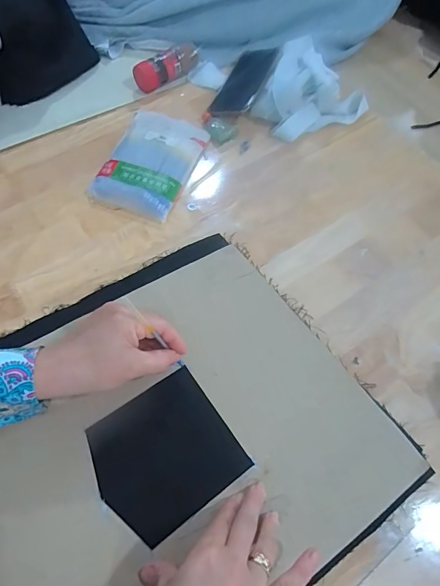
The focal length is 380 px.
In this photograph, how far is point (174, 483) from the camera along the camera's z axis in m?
0.344

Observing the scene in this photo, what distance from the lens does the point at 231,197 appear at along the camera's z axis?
514 mm

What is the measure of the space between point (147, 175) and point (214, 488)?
0.378 meters

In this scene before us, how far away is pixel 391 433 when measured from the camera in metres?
0.363

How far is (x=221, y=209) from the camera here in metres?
0.502

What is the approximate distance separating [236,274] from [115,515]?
0.263m

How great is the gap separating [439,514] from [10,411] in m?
0.392

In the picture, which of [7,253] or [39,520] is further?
[7,253]

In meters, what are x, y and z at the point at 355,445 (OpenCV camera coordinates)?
(0.127, 0.143, 0.360)

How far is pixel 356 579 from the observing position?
32.8 cm

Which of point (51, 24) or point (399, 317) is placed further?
point (51, 24)

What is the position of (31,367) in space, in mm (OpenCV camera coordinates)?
(-149, 58, 303)

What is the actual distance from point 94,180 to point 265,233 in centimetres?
23.6

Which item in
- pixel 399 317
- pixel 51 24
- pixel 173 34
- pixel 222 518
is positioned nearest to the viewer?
pixel 222 518

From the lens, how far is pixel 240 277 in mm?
439

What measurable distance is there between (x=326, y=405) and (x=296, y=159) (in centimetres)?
35.2

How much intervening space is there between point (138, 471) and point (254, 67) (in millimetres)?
580

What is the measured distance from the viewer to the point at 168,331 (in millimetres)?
350

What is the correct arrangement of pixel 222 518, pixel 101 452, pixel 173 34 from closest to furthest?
pixel 222 518 < pixel 101 452 < pixel 173 34

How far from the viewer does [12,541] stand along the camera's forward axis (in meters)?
0.312

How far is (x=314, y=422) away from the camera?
0.370m

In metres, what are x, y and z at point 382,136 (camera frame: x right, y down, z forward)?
(0.253, -0.244, 0.599)

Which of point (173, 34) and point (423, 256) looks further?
point (173, 34)
